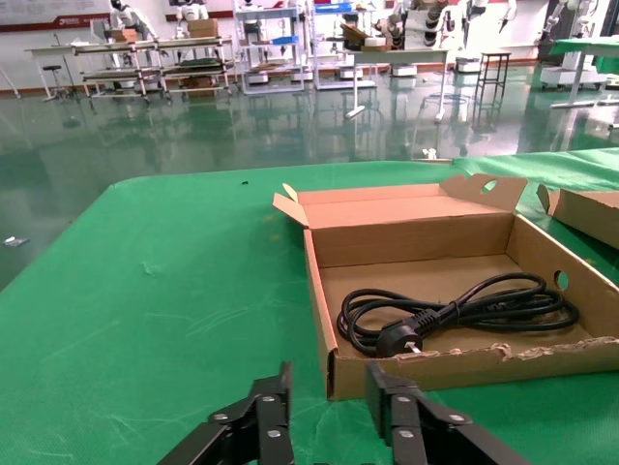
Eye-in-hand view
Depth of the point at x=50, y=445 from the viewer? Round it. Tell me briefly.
It's 10 in away.

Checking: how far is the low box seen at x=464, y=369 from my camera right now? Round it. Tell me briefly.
Its depth is about 11 in.

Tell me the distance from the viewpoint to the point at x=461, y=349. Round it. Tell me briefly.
Roughly 13 in.

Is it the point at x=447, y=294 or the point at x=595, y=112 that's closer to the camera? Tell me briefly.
It looks like the point at x=447, y=294 is nearer.

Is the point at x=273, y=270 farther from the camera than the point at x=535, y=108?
Nope.

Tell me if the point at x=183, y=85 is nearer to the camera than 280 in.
Yep.

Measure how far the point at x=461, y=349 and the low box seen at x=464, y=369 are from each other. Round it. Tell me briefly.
It comes to 2 in.

